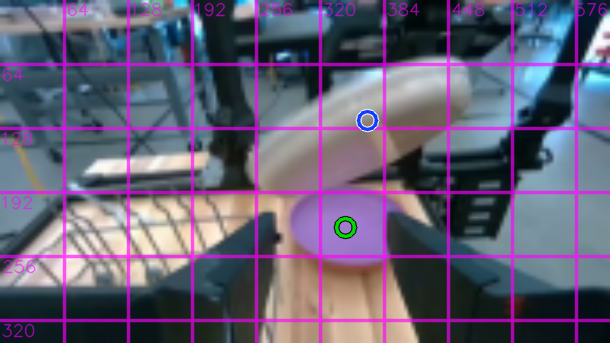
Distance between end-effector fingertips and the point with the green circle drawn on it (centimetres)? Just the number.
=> 43.1
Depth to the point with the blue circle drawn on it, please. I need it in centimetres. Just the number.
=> 18.1
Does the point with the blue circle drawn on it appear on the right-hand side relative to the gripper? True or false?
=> true
